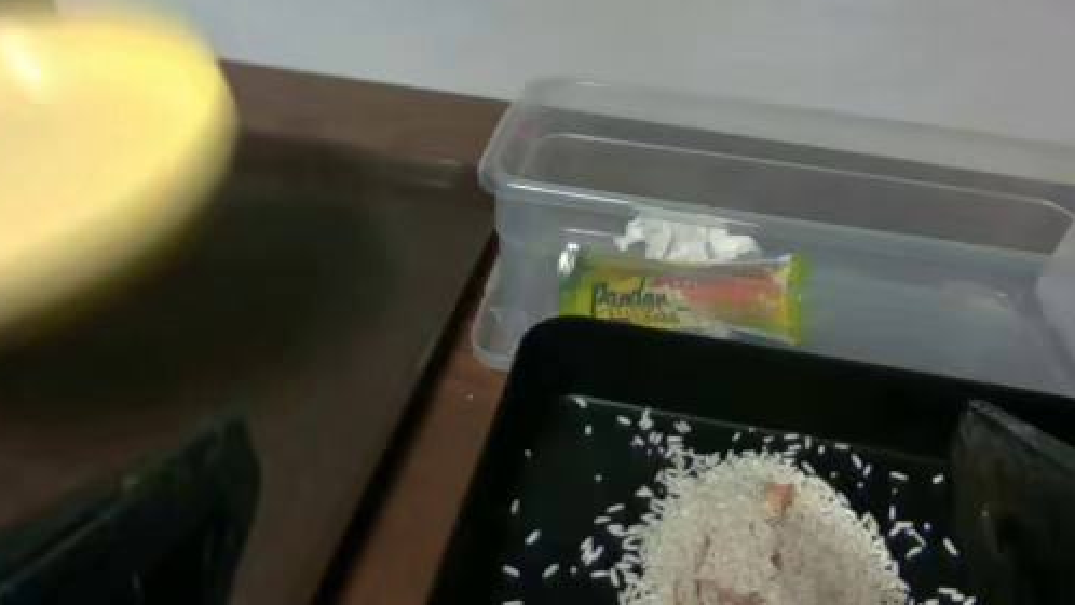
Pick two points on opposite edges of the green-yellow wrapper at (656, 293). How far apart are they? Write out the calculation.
Actual size ~ 12.6 cm
Edge pixels: (561, 290), (800, 299)
Size in pixels = sqrt((800 - 561)**2 + (299 - 290)**2) = 239 px
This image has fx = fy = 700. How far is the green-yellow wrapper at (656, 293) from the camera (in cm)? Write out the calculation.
Depth = focal length * actual size / size in pixels = 700 * 12.6 / 239 = 36.9 cm
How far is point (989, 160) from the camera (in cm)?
38.0
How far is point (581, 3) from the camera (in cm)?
57.0
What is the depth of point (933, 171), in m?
0.39
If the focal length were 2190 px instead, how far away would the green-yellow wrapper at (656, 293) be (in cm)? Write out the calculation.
Depth = focal length * actual size / size in pixels = 2190 * 12.6 / 239 = 115.5 cm
